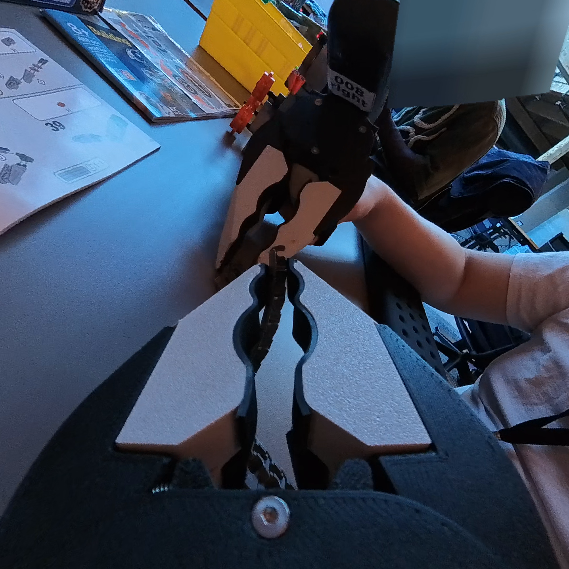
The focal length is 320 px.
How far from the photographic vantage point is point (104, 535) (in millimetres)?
47

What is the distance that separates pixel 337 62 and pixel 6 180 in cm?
20.2

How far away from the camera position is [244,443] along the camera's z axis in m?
0.08

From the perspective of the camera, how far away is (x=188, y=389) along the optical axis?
0.246 feet

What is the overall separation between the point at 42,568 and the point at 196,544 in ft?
0.07

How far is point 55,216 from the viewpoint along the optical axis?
0.17 m

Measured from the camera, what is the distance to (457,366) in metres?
1.95

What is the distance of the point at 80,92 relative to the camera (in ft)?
0.82

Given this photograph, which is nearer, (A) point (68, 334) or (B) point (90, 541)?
(B) point (90, 541)

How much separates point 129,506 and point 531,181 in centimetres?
138.7

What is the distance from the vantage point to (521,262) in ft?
1.32

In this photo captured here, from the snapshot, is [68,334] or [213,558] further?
[68,334]

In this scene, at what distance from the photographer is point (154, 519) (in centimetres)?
4.8

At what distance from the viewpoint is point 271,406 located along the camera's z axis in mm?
192

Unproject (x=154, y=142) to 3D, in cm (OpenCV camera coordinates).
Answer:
(-11.1, -12.0, 27.5)

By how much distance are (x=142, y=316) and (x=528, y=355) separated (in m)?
0.44

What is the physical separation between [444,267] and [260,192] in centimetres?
28.2

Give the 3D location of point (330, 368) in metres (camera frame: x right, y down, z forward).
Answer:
(0.012, 0.022, 0.081)

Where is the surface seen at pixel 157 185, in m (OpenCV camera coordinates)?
(-0.098, -0.076, 0.246)
